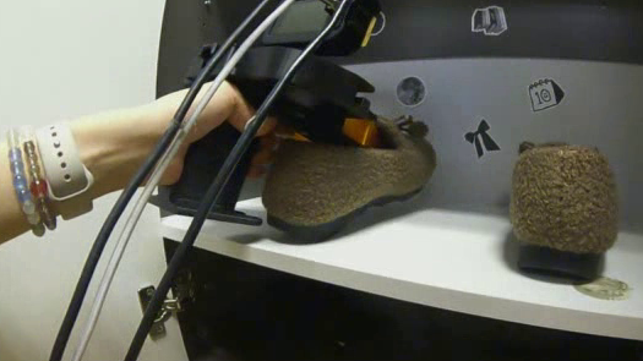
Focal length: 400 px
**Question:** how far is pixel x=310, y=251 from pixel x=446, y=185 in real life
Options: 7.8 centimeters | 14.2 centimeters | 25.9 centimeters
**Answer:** 25.9 centimeters

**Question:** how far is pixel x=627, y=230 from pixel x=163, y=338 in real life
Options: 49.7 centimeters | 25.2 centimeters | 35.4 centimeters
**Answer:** 49.7 centimeters

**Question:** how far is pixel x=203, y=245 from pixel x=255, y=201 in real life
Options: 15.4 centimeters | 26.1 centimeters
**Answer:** 15.4 centimeters

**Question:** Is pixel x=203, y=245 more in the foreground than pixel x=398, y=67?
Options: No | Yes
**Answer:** Yes

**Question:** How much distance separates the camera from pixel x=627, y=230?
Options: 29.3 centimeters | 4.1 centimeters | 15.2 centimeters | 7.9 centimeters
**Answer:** 29.3 centimeters

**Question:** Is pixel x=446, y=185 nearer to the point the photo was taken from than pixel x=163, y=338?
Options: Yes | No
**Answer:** No

